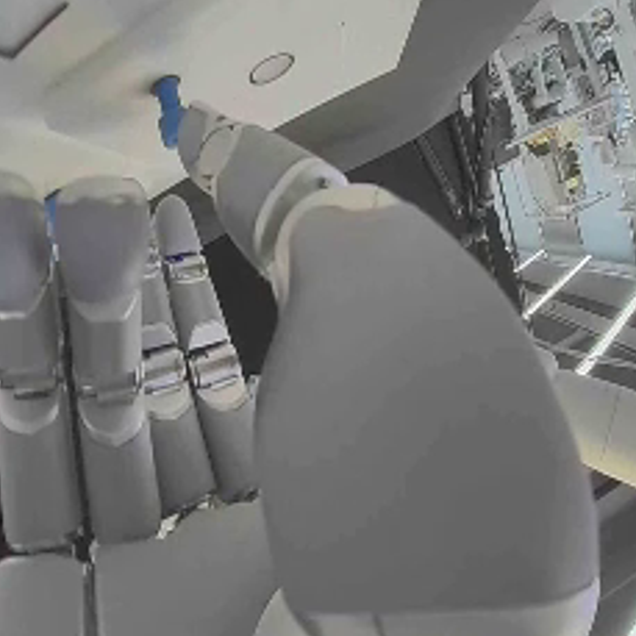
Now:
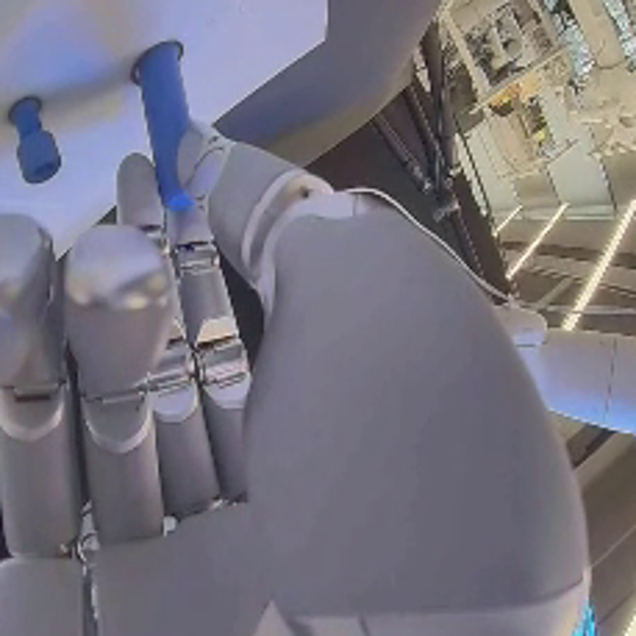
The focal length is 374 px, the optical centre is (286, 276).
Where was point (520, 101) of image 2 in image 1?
[557, 144]
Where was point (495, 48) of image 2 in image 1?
[538, 87]
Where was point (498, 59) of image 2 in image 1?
[540, 98]
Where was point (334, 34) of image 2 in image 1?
[404, 64]
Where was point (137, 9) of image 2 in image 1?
[267, 23]
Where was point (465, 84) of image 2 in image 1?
[504, 118]
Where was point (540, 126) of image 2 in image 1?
[574, 173]
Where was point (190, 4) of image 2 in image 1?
[305, 25]
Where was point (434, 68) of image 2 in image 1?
[480, 98]
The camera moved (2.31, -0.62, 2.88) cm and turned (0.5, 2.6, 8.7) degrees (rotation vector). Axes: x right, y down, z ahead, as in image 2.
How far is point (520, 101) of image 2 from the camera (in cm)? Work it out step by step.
Match in image 1: (557, 144)
Lens distortion: too large to triangulate
Depth ~ 251.8 cm
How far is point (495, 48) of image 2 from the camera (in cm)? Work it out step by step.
Match in image 1: (538, 87)
Lens distortion: too large to triangulate
Depth ~ 314.5 cm
